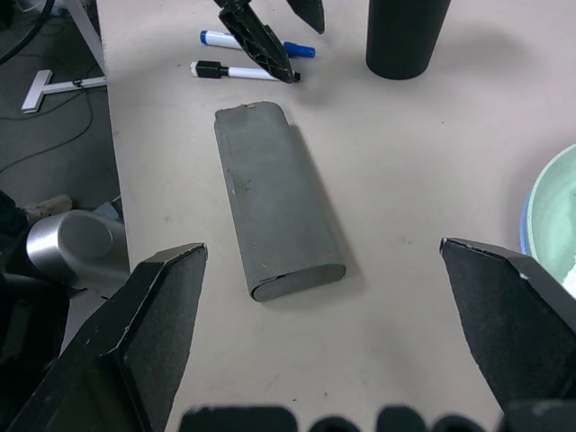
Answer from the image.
pixel (349, 182) depth (from camera)	265 mm
pixel (542, 292) → pixel (556, 181) length	206 mm
viewer distance to pixel (297, 265)	208 mm
closer: pixel (466, 194) or pixel (542, 292)	Pixel (542, 292)
Euclidean distance pixel (297, 265) to pixel (315, 298)	28 mm
distance from pixel (349, 182) to pixel (302, 367)	134 mm
pixel (556, 181) z-depth	225 mm
pixel (315, 298) depth (from camera)	221 mm
